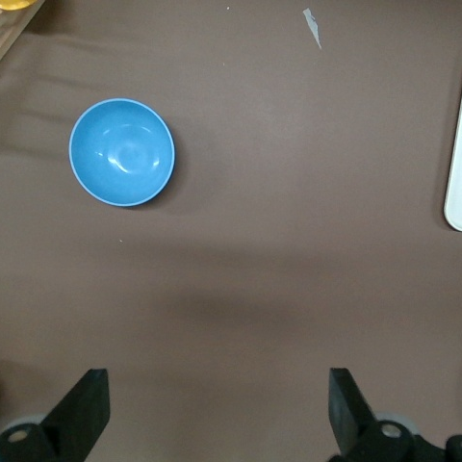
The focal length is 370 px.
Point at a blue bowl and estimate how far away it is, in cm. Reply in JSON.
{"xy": [121, 144], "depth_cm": 50.4}
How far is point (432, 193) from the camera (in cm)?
53.3
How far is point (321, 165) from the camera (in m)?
0.526
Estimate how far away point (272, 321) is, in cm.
56.1
